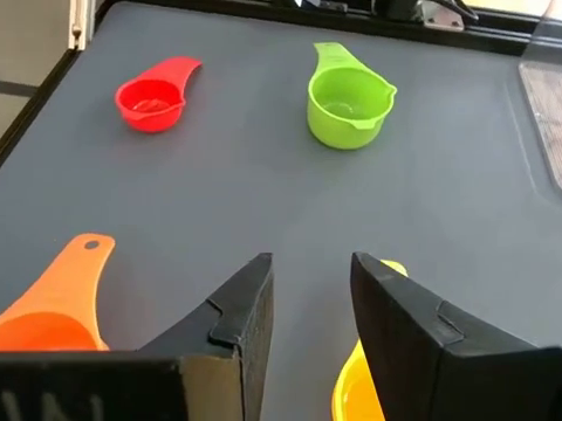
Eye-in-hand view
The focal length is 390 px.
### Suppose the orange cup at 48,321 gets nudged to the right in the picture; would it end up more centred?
yes

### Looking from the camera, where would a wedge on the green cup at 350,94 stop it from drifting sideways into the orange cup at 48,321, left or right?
left

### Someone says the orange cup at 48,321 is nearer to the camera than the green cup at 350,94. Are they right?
yes

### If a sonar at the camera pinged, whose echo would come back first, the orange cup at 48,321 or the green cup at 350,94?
the orange cup

